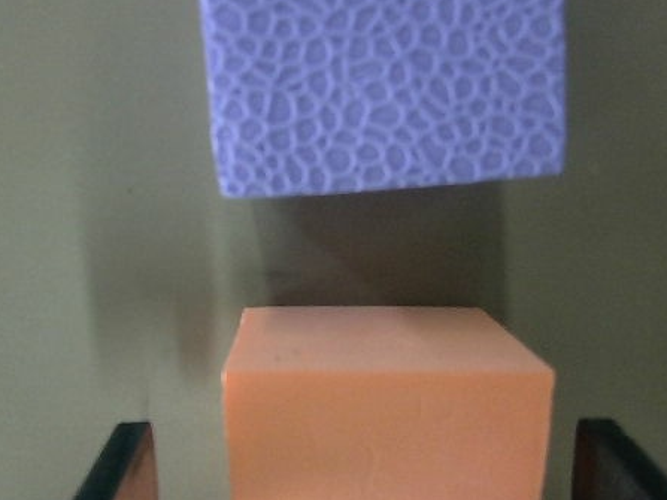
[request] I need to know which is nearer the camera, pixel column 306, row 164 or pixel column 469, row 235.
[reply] Pixel column 306, row 164.
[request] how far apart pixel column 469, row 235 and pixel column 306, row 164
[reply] 7.8 centimeters.
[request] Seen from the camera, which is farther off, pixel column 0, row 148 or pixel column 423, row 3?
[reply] Pixel column 0, row 148.
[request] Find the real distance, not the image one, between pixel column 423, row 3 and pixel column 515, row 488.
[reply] 8.8 centimeters.
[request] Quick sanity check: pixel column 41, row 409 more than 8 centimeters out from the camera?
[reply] Yes.
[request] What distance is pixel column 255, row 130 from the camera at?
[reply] 11.5 centimeters.
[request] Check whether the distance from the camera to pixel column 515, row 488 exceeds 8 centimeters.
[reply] Yes.
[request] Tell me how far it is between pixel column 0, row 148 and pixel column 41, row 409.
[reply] 7.0 centimeters.
